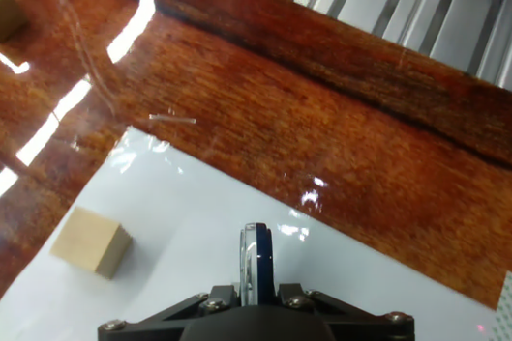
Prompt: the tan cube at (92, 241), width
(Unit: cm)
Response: 3.8 centimeters

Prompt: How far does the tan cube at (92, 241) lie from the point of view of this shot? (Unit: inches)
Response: 10.0 inches

